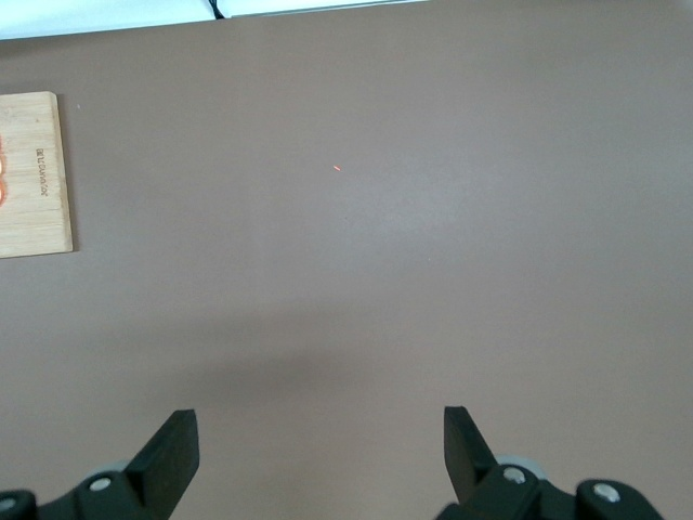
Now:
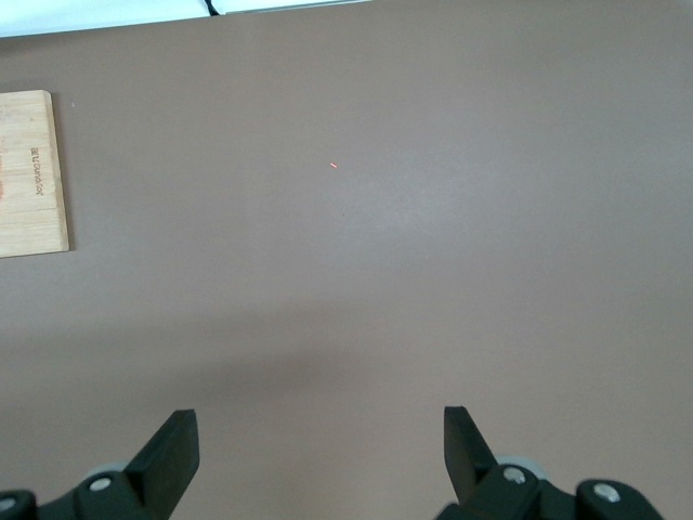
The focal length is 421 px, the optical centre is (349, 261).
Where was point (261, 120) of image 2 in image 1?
[265, 123]
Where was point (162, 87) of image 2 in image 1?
[168, 89]
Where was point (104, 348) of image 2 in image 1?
[107, 349]
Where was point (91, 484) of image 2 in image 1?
on the gripper
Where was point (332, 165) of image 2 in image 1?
[336, 168]
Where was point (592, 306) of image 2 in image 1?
[594, 310]
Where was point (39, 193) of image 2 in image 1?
[44, 194]
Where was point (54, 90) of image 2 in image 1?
[60, 91]
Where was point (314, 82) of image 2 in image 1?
[318, 86]
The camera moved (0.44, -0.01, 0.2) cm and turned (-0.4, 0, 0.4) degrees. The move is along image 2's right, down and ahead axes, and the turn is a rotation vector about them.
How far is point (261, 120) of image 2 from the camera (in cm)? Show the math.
Same point in image 1: (265, 123)
Lens distortion: small
Without the rotation = (265, 123) rotated by (0.4, 0, -0.4) degrees = (264, 120)
Disparity in x = 264 − 261 = 3 px, too small to triangulate
Depth ≈ 63.0 cm
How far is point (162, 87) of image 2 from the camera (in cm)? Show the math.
Same point in image 1: (168, 89)
Lens distortion: small
Without the rotation = (168, 89) rotated by (0.4, 0, -0.4) degrees = (166, 87)
Disparity in x = 166 − 162 = 4 px, too small to triangulate
Depth ≈ 63.0 cm
